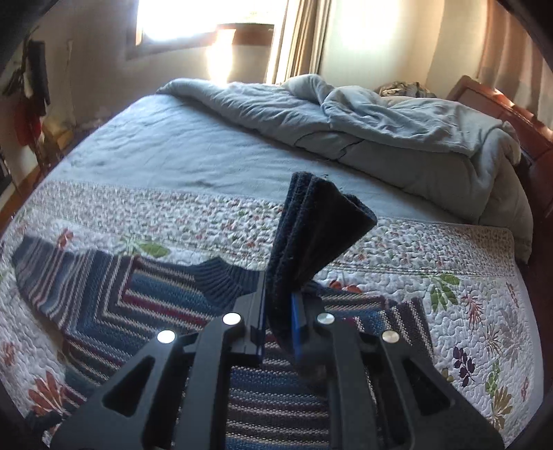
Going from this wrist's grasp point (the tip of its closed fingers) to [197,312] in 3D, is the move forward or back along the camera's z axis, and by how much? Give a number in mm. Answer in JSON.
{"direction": "forward", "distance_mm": 126}

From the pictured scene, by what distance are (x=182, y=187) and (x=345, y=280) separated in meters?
0.411

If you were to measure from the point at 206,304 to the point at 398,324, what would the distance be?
28.2cm

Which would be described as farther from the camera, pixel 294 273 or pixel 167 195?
pixel 167 195

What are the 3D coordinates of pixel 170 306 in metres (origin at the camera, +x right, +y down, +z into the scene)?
(-0.149, 0.109, 0.253)

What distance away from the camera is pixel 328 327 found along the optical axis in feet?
0.240

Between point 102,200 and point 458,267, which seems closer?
point 458,267

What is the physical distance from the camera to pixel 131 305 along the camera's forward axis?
23.7 cm

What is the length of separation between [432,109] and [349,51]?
3.729ft

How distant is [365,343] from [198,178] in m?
0.522

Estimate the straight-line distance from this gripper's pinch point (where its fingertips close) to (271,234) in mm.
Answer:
255

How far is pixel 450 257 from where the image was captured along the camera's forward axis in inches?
14.29

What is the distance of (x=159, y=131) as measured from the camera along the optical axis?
679mm

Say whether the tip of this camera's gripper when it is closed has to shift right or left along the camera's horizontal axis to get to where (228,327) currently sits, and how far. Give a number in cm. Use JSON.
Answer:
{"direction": "left", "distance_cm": 2.0}

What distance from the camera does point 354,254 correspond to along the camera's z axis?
36.1 cm

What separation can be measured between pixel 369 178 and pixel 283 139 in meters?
0.308

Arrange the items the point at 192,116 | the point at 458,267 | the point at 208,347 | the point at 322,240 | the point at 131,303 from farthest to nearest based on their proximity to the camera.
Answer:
1. the point at 192,116
2. the point at 458,267
3. the point at 131,303
4. the point at 322,240
5. the point at 208,347

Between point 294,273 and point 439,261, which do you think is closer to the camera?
point 294,273

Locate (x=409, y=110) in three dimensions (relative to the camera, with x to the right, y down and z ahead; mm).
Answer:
(412, -367, 498)

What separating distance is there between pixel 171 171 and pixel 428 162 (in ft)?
2.323

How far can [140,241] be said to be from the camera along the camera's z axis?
336mm

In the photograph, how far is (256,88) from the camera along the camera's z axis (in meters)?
0.880

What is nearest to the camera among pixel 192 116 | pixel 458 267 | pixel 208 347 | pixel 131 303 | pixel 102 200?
pixel 208 347

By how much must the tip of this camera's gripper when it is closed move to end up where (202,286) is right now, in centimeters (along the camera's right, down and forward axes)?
(-11.1, 4.9, 15.8)

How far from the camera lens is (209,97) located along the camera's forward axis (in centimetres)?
78.1

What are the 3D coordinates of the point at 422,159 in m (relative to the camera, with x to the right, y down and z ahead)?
(0.400, -0.189, 0.466)

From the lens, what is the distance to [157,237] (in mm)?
350
